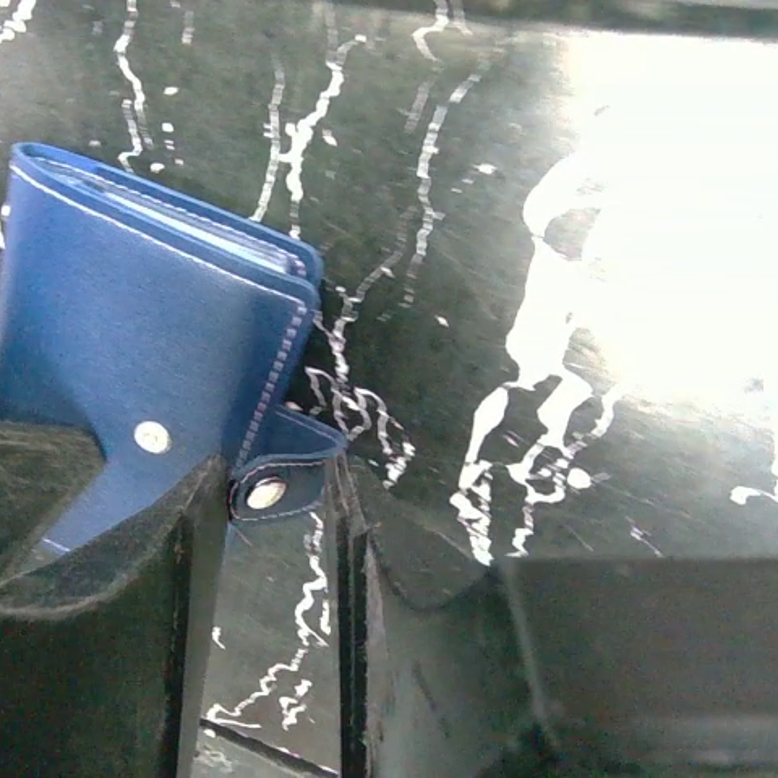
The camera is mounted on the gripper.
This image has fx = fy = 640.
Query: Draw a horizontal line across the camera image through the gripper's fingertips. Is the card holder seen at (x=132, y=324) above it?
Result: yes
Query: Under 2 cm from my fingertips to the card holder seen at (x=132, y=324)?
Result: no
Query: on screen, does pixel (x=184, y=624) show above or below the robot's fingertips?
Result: below
